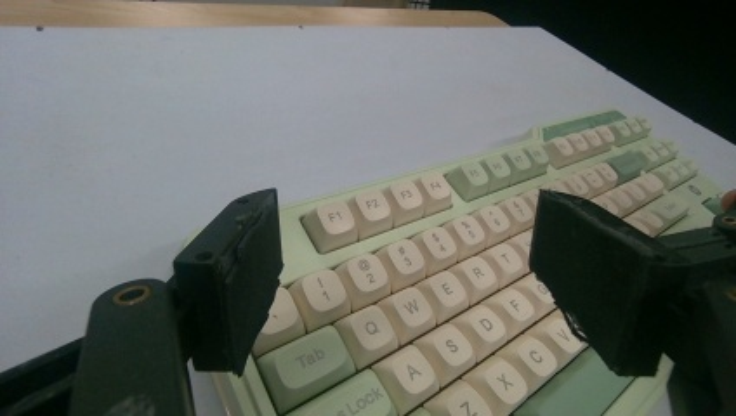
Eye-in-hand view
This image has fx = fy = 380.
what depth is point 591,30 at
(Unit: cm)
77.6 centimetres.
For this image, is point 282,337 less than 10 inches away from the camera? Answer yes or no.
Yes.
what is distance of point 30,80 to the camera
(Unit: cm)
21.9 centimetres.
